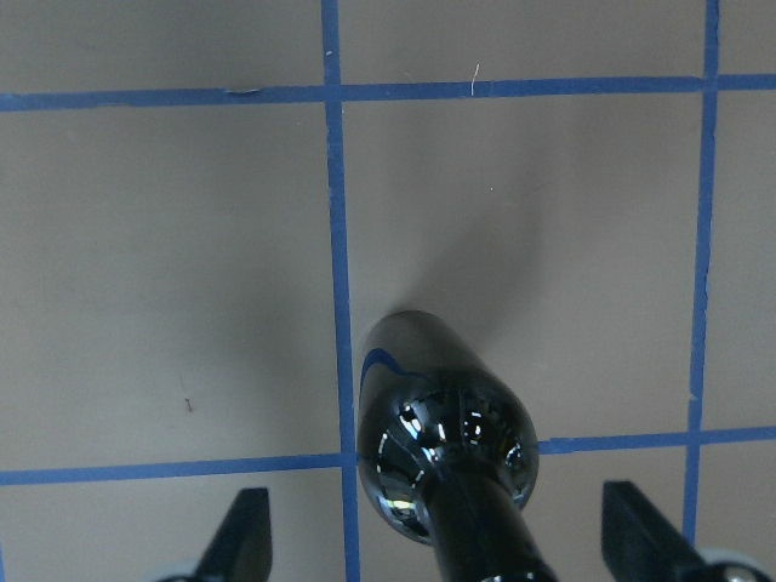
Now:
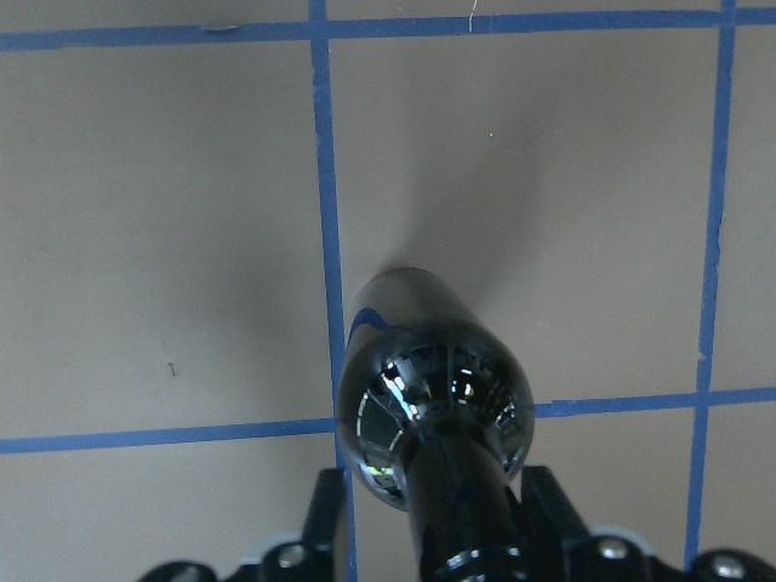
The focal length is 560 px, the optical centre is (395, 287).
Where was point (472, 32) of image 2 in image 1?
[473, 95]
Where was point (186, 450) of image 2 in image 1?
[199, 483]
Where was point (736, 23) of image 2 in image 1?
[718, 88]
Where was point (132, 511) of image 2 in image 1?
[146, 541]
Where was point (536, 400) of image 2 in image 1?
[538, 439]
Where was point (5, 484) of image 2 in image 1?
[25, 514]
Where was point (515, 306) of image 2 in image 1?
[514, 347]
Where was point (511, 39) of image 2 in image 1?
[509, 102]
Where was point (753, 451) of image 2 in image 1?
[744, 489]
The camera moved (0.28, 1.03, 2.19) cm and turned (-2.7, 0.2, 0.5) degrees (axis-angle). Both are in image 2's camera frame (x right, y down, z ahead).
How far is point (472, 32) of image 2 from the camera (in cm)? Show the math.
In image 1: (473, 95)
Lens distortion: small
Without the rotation = (473, 95) rotated by (2.7, -0.2, -0.5) degrees = (471, 64)
Shift in y = 64 - 32 = 32 px
Pixels from centre = 64 - 287 = -223 px
Depth = (focal length * move down - pixels from centre * move ahead) / shift = (560 * 1.03 - (-223) * 2.19) / 32 = (576.8 - (-488.37)) / 32 = 1065.17 / 32 = 33.3 cm
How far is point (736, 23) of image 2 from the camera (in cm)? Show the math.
In image 1: (718, 88)
Lens distortion: small
Without the rotation = (718, 88) rotated by (2.7, -0.2, -0.5) degrees = (719, 55)
Shift in y = 55 - 23 = 32 px
Pixels from centre = 55 - 287 = -232 px
Depth = (focal length * move down - pixels from centre * move ahead) / shift = (560 * 1.03 - (-232) * 2.19) / 32 = (576.8 - (-508.08)) / 32 = 1084.88 / 32 = 33.9 cm
